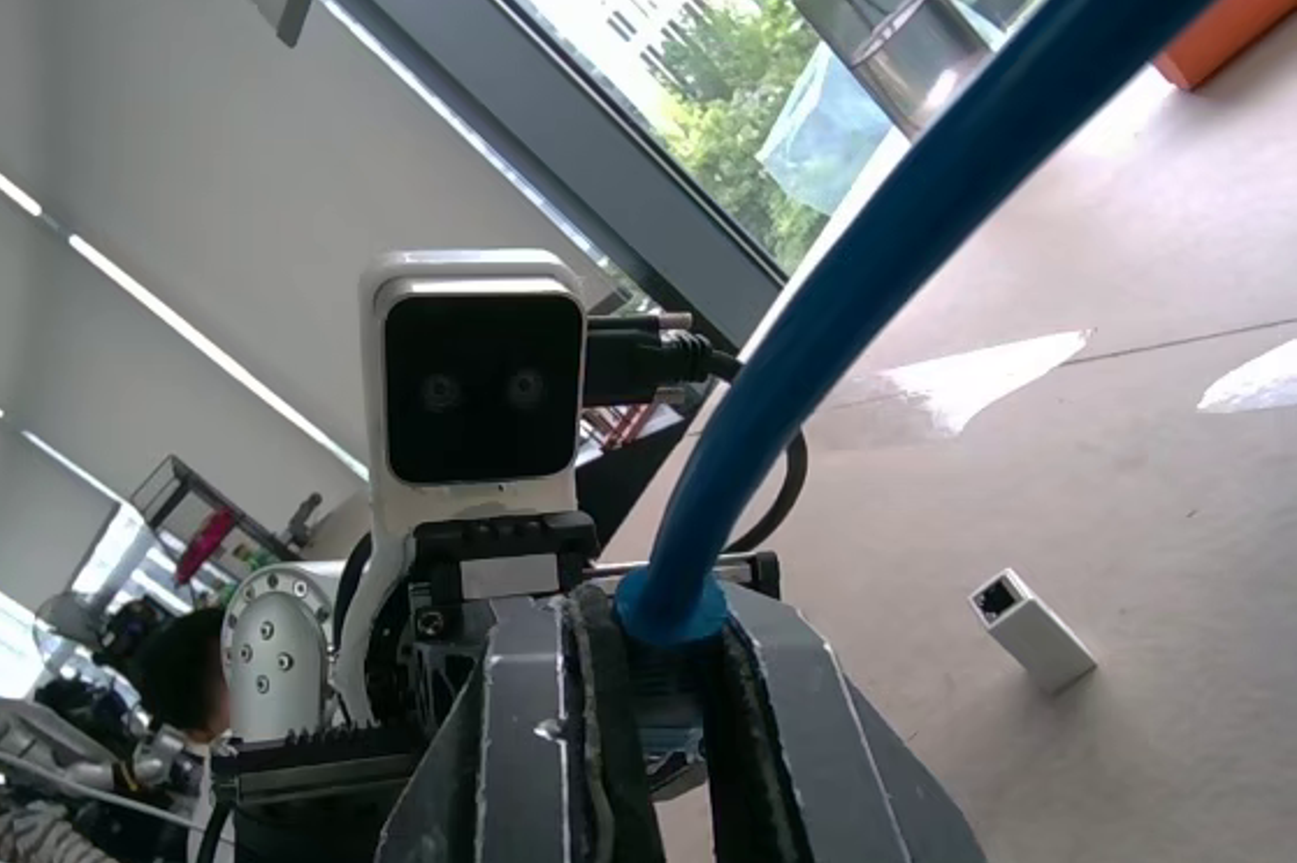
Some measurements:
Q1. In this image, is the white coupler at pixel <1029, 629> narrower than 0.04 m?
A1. Yes

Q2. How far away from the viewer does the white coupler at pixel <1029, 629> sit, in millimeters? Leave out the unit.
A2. 266

